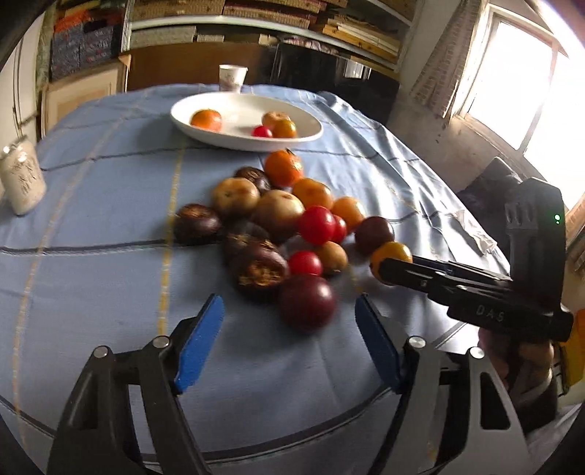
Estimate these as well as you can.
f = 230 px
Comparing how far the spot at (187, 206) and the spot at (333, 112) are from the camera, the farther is the spot at (333, 112).
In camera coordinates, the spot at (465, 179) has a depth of 108.5 centimetres.
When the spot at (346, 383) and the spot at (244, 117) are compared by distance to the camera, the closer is the spot at (346, 383).
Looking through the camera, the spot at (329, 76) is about 112.8 centimetres away.
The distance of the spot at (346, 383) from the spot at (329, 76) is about 153.3 centimetres.
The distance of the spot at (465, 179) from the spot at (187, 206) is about 156.8 centimetres.
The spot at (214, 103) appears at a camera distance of 36.8 centimetres.
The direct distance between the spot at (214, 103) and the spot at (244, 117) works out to 7.4 centimetres.
